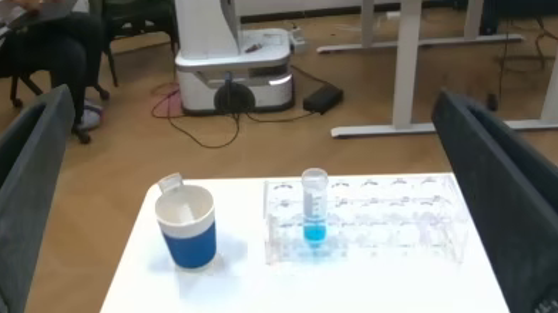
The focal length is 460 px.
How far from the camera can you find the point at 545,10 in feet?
10.253

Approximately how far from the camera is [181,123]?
2277mm

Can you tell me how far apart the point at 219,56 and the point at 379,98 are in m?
0.824

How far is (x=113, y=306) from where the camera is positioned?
0.549 meters

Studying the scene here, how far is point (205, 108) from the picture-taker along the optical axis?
2.306m

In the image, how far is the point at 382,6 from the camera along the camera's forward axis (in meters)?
3.439

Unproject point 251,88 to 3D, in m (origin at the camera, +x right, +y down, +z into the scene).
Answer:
(-0.140, -0.330, 2.227)

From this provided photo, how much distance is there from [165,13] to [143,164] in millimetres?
1142

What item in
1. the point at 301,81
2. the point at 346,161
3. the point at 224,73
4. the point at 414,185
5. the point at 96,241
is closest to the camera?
the point at 414,185

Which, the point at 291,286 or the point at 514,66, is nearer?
the point at 291,286

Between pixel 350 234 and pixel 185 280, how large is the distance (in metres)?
0.222

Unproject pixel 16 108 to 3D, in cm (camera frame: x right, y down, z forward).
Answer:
(-155.7, -27.7, 253.2)

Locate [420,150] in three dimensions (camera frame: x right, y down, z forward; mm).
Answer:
(575, -31, 1994)

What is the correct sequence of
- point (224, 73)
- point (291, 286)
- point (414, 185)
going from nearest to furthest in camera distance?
1. point (291, 286)
2. point (414, 185)
3. point (224, 73)

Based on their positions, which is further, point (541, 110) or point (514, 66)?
point (514, 66)

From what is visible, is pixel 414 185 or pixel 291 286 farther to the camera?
pixel 414 185

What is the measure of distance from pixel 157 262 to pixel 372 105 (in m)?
1.850

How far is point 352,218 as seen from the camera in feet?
2.112

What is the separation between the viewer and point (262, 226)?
65.0 cm

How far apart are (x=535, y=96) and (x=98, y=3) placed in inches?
94.66

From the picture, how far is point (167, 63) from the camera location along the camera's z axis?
291.6cm

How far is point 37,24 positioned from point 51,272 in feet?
3.560

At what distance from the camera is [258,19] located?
3.492 m
